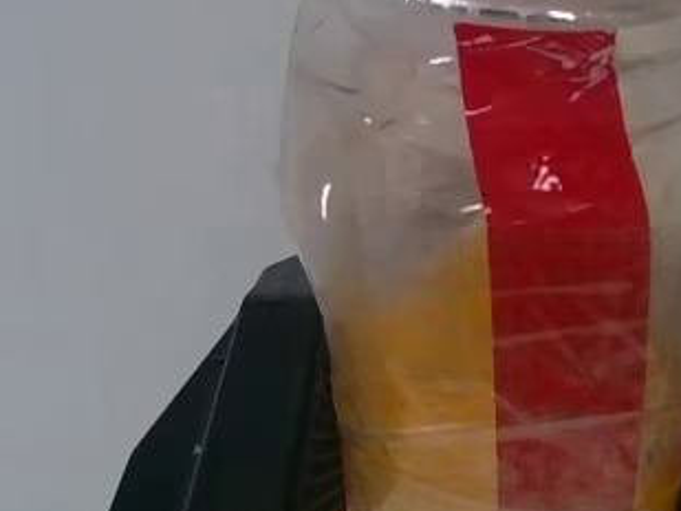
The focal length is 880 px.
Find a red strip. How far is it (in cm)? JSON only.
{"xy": [560, 181], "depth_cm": 7.1}
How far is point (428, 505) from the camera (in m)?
0.072
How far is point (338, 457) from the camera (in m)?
0.072
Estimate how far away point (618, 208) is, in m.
0.067
